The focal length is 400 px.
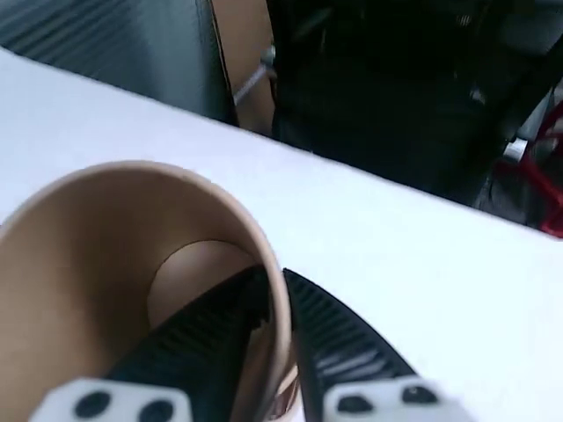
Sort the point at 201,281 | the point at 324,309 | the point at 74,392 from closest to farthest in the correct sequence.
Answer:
the point at 74,392, the point at 324,309, the point at 201,281

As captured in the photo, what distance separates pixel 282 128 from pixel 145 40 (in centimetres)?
44.2

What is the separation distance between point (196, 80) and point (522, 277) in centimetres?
107.1

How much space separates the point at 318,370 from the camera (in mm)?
86

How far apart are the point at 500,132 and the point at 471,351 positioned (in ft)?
1.387

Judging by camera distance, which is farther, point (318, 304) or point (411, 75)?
point (411, 75)

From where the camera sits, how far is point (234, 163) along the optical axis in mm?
460

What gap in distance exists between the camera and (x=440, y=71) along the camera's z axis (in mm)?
593

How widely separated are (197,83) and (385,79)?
0.745 m

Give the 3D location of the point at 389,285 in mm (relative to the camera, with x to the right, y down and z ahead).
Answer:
(92, 69, 369)

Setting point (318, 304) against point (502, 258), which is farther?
point (502, 258)

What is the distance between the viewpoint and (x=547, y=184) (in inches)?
49.81

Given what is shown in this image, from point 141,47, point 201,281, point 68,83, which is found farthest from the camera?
point 141,47

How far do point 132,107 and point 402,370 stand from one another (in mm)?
515

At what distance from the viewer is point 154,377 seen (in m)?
0.083

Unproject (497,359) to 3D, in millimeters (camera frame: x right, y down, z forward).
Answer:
(172, 123, 331)

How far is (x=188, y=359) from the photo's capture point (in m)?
0.090

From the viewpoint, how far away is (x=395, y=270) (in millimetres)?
379

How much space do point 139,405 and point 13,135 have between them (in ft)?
1.723

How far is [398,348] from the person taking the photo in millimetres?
336

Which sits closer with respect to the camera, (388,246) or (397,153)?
(388,246)

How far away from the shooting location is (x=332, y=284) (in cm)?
36.9

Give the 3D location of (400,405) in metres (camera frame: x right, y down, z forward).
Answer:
(0.021, 0.037, 0.076)
